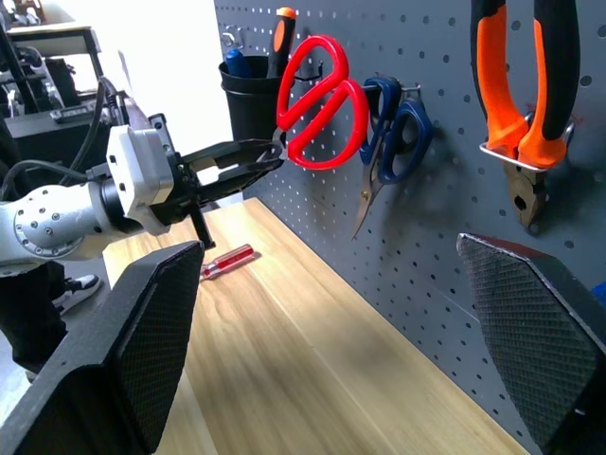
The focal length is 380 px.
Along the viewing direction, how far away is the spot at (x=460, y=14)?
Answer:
Roughly 25.1 centimeters from the viewpoint.
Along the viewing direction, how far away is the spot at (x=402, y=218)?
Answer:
Roughly 37.8 centimeters from the viewpoint.
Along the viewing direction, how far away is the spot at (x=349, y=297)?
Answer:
Roughly 50.0 centimeters from the viewpoint.
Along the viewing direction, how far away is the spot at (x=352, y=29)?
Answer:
Roughly 34.9 centimeters from the viewpoint.
